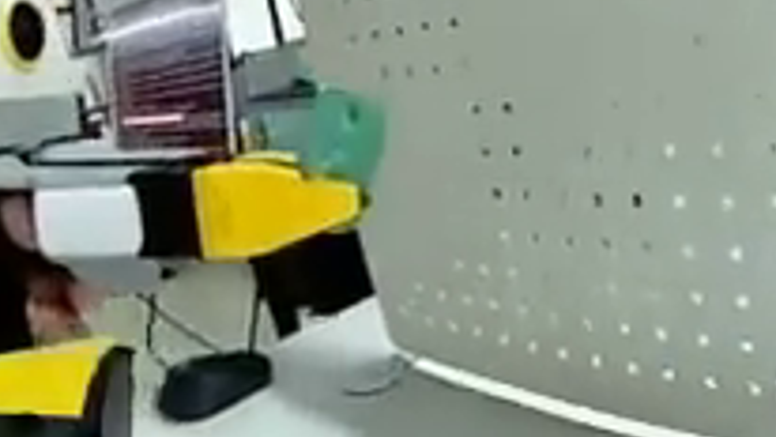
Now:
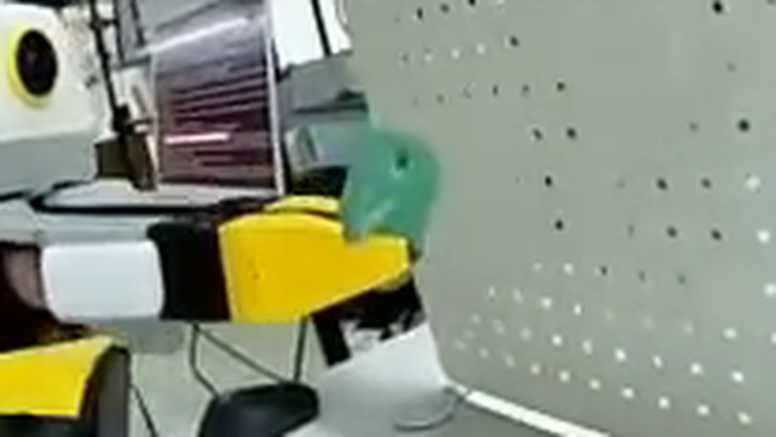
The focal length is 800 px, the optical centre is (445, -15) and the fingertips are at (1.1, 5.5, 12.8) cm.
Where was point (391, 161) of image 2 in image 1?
[343, 115]
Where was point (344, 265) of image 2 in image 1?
[303, 207]
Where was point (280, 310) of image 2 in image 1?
[246, 247]
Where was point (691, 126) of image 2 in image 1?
[615, 100]
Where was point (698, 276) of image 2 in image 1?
[623, 241]
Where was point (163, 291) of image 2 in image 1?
[142, 231]
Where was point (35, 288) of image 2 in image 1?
[28, 230]
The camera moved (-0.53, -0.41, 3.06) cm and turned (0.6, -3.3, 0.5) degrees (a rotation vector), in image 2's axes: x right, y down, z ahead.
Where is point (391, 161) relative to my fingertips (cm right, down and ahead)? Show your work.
In image 1: (343, 115)
Lens distortion: small
Corrected for the turn = (343, 115) rotated by (-0.6, 3.3, -0.5) degrees = (391, 124)
Shift in y = 124 − 161 = -37 px
Pixels from centre = 124 − (-15) = 139 px
Depth = (focal length × move down − pixels from centre × move ahead) ÷ shift = (800 × (-0.41) − 139 × 3.06) ÷ (-37) = (-328 − 425.34) ÷ (-37) = -753.34 ÷ (-37) = 20.4 cm
Right of the camera = (x − centre x) × depth ÷ focal length = (391 − 445) × 20.4 ÷ 800 = -1.4 cm
Down from the camera = (y − centre y) × depth ÷ focal length = (161 − (-15)) × 20.4 ÷ 800 = 4.5 cm
Offset = (right, down, depth) − fingertips = (-1.4, 4.5, 20.4) − (1.1, 5.5, 12.8) = (-2.5, -1.0, 7.6) cm
Would closing now pinch that exact spot? no
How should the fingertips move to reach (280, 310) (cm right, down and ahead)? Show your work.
In image 1: (246, 247)
Lens distortion: too large to triangulate
Depth ≈ 18.8 cm
Right of the camera ≈ -4.2 cm
Down from the camera ≈ 8.3 cm
Offset = (right, down, depth) − fingertips = (-4.2, 8.3, 18.8) − (1.1, 5.5, 12.8) = (-5.3, 2.8, 6.0) cm
Would closing now pinch that exact spot? no
